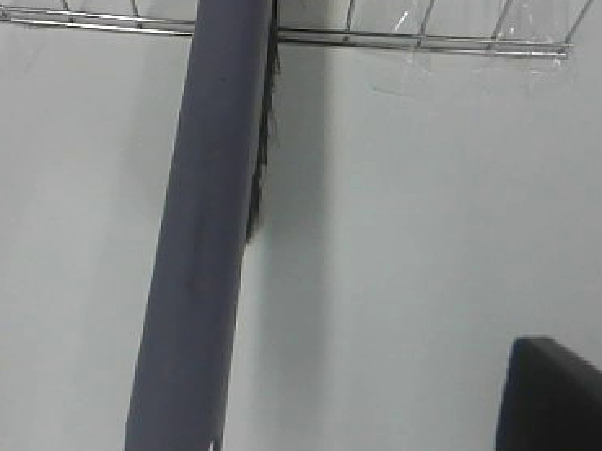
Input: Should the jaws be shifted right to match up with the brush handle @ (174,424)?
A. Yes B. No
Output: B
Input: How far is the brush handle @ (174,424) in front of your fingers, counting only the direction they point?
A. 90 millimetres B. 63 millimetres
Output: A
